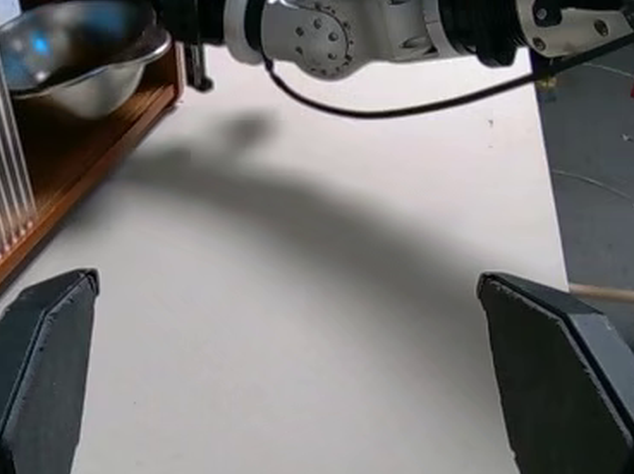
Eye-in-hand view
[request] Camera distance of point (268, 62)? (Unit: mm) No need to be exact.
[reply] 438 millimetres
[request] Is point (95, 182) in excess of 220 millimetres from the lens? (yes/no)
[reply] Yes
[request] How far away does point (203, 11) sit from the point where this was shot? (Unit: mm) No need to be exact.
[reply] 426 millimetres
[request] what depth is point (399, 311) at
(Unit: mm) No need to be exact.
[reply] 335 millimetres
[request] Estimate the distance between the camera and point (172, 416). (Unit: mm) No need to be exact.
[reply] 272 millimetres
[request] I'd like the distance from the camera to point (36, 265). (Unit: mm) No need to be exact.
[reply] 354 millimetres
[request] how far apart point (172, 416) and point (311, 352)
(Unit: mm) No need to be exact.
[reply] 71 millimetres
